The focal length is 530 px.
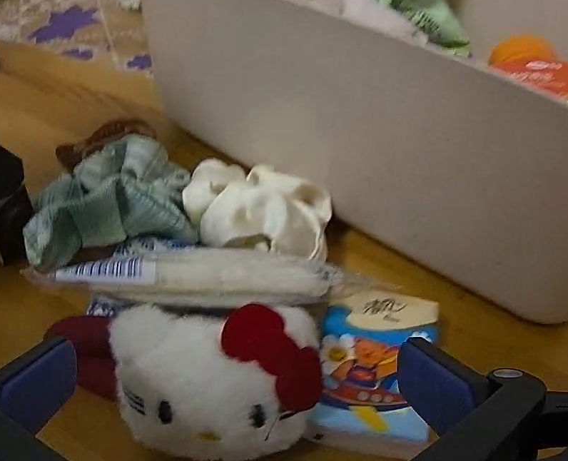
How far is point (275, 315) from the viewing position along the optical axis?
164mm

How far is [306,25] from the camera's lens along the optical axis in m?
0.19

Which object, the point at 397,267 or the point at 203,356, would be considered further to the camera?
the point at 397,267

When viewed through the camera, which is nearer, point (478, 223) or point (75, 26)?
point (478, 223)

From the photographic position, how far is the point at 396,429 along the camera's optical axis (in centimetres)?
17.2

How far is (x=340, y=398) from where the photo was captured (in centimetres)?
17.9

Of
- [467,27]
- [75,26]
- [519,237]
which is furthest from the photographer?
[75,26]

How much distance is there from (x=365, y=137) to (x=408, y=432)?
0.369 feet

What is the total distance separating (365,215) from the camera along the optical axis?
9.49 inches

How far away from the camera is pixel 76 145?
0.29 m

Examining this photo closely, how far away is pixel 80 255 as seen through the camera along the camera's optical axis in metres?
0.21

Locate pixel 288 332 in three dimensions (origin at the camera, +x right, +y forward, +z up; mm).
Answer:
(2, 162, -31)

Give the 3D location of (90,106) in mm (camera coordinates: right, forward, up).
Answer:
(-127, 332, 82)

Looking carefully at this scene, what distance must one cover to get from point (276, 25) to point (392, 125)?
59mm

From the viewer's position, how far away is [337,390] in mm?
181

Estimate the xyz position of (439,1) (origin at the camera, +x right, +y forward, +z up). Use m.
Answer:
(0.106, 0.323, 0.151)

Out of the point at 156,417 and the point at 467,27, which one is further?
the point at 467,27

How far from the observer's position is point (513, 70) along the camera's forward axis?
0.654 feet

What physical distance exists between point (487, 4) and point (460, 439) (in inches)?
12.78

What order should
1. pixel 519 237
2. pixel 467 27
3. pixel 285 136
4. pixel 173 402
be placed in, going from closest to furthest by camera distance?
pixel 173 402 → pixel 519 237 → pixel 285 136 → pixel 467 27

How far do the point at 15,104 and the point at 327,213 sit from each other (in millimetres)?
242

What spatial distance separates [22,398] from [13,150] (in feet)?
0.83

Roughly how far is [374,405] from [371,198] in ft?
0.30
